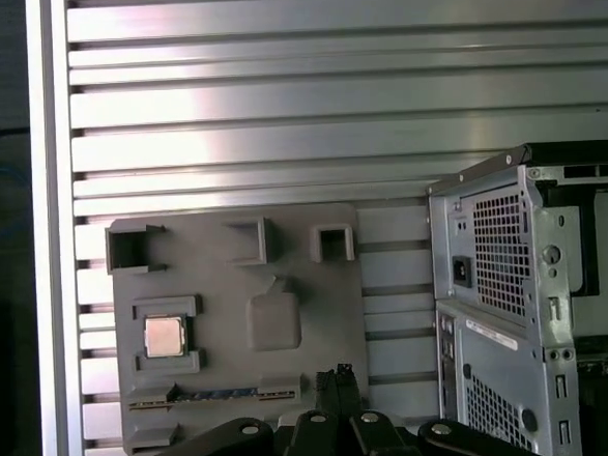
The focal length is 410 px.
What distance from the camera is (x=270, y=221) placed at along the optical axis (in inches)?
14.39

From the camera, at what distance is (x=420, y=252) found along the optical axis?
371mm

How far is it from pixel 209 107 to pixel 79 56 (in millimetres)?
130

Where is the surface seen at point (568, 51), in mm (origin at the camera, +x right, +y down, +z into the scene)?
(251, -168, 379)

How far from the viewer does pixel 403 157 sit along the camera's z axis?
0.375 metres

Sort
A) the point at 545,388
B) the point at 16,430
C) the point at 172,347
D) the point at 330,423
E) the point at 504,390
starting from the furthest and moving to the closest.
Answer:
1. the point at 16,430
2. the point at 172,347
3. the point at 504,390
4. the point at 545,388
5. the point at 330,423

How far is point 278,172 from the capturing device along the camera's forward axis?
37.4 centimetres

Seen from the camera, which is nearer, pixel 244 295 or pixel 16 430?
pixel 244 295

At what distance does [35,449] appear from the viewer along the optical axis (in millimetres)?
1193

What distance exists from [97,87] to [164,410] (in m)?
0.292

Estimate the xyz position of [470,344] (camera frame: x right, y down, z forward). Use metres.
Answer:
(0.118, 0.083, 0.286)

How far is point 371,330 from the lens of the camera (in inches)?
14.50

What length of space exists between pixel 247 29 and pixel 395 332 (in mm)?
310

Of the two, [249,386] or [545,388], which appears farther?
[249,386]

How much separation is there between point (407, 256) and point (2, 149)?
1359 millimetres

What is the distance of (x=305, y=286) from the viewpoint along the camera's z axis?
36.4 cm

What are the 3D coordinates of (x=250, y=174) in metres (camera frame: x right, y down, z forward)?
(-0.049, -0.048, 0.373)

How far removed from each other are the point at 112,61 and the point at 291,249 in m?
0.239

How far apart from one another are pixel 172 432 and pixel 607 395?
37.9cm

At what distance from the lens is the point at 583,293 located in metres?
0.201

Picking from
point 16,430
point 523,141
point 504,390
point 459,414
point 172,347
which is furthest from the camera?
point 16,430

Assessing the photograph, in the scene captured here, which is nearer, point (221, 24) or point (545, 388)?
point (545, 388)

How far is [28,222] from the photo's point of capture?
1.232 m
